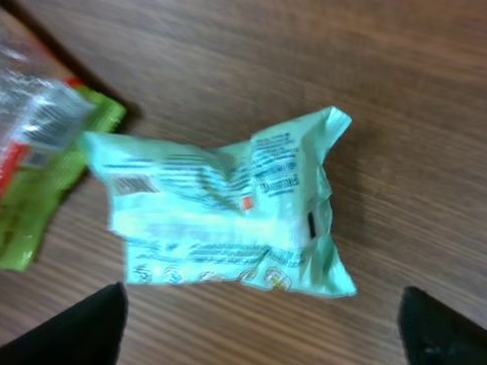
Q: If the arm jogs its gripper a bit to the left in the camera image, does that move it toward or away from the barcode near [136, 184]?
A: toward
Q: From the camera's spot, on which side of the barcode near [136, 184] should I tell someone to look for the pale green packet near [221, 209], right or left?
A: right
